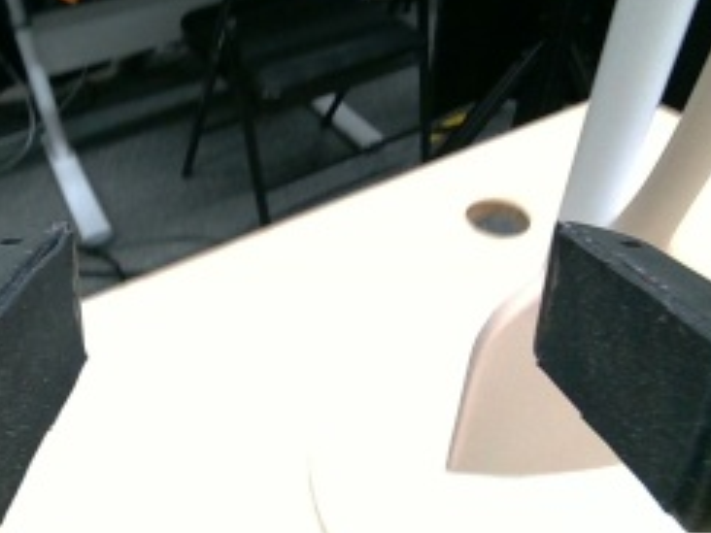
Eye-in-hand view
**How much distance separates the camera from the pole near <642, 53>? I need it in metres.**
0.188 metres

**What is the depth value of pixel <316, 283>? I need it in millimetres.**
457 millimetres

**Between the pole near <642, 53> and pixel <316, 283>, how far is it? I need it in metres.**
0.299 metres

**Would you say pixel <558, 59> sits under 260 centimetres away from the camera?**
yes

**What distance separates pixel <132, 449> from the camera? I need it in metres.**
0.351 metres

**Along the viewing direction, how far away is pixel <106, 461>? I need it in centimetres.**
34.4 centimetres

